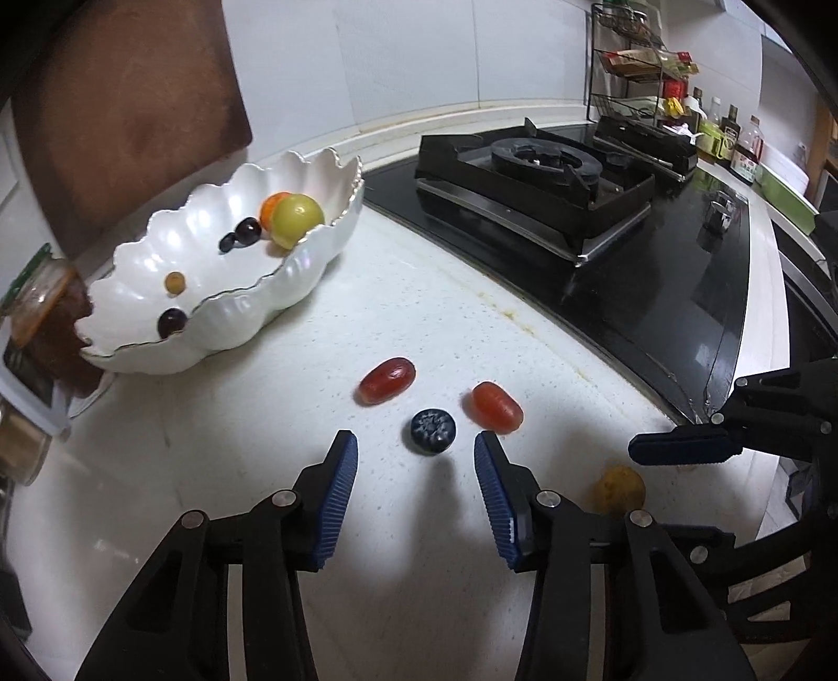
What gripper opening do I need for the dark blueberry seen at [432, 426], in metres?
0.021 m

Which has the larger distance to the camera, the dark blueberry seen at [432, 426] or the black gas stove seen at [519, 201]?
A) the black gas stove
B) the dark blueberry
A) the black gas stove

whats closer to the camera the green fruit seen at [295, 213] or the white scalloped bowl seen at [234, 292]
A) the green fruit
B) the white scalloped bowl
B) the white scalloped bowl

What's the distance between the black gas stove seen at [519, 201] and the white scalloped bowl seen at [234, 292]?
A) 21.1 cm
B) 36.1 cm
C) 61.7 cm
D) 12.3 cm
A) 21.1 cm

